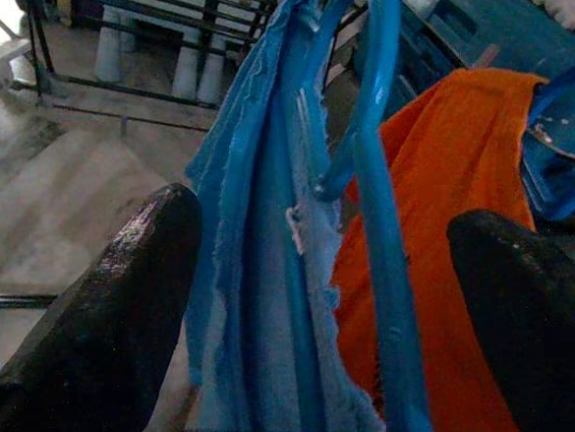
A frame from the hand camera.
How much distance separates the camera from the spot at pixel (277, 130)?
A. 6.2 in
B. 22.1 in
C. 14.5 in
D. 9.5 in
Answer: A. 6.2 in
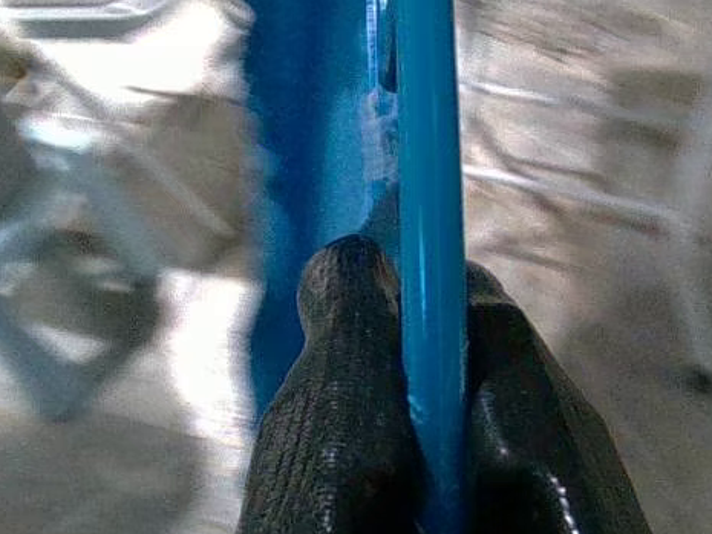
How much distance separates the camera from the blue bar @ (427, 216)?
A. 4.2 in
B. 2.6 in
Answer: B. 2.6 in
